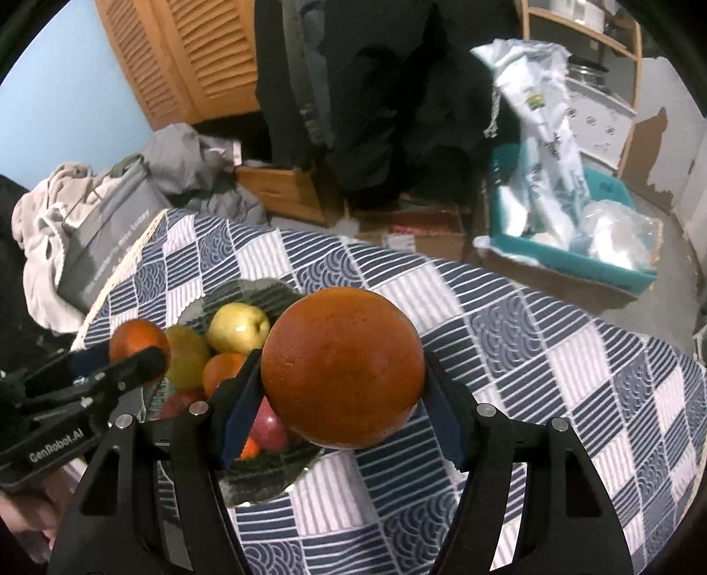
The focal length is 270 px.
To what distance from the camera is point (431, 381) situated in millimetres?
93

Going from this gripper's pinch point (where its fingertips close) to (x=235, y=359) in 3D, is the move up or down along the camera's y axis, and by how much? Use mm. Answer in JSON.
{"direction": "down", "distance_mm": 33}

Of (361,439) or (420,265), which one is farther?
(420,265)

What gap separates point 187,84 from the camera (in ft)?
1.790

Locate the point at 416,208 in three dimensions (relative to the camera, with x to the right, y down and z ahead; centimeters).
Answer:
(19.6, -20.4, 68.2)

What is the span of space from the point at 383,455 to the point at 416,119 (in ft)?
1.695

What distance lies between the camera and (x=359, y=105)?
1.161 feet

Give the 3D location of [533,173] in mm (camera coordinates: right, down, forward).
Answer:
(304, -179, 329)

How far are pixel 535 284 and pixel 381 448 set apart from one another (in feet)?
1.172

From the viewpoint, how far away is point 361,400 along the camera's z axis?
0.273ft

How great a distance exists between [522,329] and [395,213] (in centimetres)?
53.7

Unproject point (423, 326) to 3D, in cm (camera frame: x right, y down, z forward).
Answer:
(7.8, 3.9, 25.3)

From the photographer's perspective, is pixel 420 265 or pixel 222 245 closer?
pixel 420 265

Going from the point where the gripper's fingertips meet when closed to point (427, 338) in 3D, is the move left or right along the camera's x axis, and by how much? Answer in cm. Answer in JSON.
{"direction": "right", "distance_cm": 8.0}

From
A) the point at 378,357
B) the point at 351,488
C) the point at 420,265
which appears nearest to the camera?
the point at 378,357

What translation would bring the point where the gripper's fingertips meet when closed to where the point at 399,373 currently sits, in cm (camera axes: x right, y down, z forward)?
(1.8, -0.7, -4.2)

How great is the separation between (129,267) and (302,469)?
475mm

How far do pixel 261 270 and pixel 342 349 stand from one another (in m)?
0.288

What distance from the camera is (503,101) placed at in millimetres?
263

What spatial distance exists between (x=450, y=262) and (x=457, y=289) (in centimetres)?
3.5

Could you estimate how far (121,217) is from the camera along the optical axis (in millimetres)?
418

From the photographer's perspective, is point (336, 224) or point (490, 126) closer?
point (490, 126)

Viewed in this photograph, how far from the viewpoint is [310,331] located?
9.1 cm

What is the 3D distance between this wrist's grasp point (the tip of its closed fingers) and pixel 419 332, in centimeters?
14.2

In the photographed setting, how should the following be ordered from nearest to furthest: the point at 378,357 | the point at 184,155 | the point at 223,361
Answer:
1. the point at 378,357
2. the point at 223,361
3. the point at 184,155

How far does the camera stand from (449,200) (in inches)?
24.18

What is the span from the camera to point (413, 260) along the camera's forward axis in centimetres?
29.4
